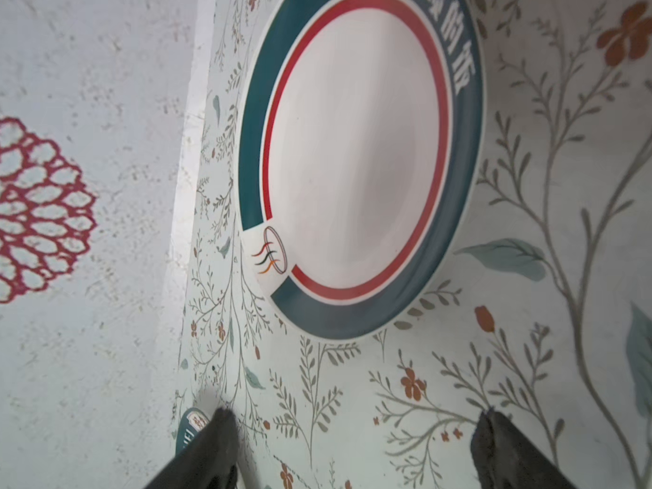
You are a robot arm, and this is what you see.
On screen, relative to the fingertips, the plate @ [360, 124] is higher.
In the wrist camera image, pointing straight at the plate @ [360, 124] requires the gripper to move up.
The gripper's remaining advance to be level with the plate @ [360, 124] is 4.7 inches.
